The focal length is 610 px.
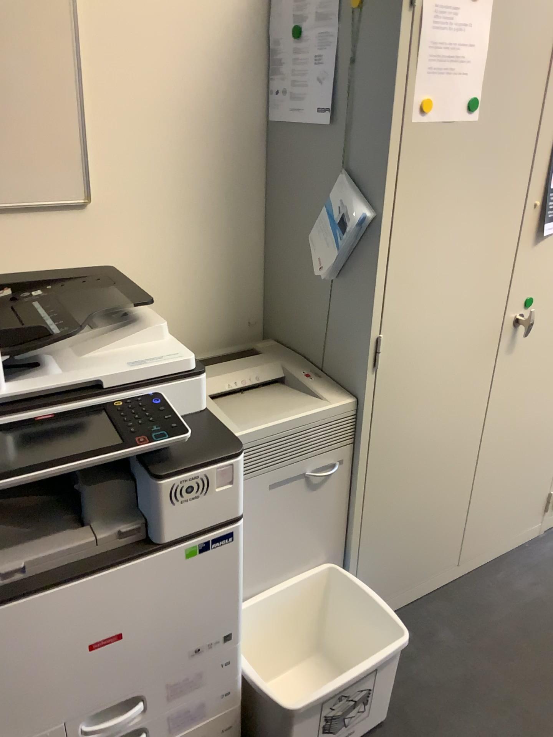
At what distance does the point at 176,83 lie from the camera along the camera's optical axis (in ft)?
5.05

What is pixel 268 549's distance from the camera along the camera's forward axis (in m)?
1.60

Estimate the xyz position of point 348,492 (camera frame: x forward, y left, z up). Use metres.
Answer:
(1.70, -0.20, -0.37)

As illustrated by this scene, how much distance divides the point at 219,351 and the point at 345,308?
0.47 meters

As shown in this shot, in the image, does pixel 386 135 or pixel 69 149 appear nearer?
pixel 386 135

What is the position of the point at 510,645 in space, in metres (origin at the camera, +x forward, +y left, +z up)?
(1.89, -0.72, -0.88)

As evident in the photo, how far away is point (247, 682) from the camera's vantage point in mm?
1395

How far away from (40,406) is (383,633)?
1.08m

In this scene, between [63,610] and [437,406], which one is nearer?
[63,610]

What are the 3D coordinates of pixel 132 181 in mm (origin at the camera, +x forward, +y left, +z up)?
(1565, 365, 458)

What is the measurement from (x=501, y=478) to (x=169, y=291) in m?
1.28

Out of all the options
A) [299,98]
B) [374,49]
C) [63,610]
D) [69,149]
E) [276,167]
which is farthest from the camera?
[276,167]

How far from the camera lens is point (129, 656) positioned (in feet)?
3.85

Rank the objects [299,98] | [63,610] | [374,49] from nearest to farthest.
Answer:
1. [63,610]
2. [374,49]
3. [299,98]

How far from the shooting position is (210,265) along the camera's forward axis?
5.82ft

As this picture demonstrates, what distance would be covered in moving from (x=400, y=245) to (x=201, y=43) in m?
0.72

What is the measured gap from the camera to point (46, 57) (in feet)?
4.42

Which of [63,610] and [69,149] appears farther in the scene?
[69,149]

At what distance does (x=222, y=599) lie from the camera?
1.26 m

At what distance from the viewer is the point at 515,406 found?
1.97 m

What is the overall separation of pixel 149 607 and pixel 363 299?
83 centimetres

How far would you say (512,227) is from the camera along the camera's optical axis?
5.44ft

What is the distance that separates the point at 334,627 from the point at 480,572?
0.69m
